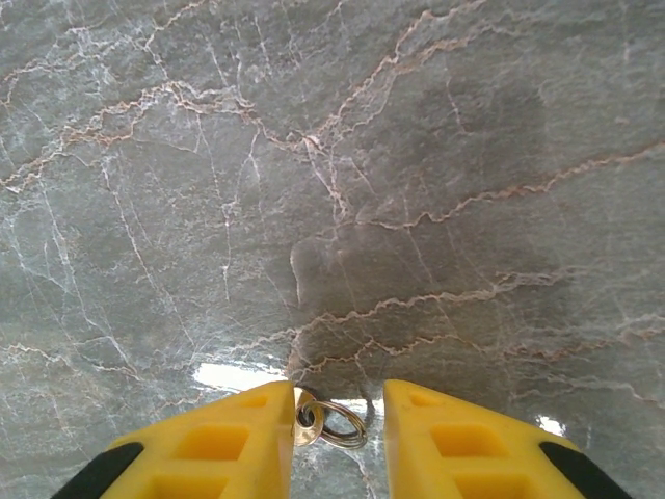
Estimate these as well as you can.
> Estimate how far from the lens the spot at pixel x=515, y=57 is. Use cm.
7.0
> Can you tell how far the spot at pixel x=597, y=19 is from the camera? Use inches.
2.6
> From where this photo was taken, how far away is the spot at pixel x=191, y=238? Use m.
0.097
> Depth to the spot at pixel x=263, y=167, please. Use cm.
8.8
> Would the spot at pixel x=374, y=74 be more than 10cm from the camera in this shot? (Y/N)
N
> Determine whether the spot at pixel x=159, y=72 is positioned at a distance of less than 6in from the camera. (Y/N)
Y
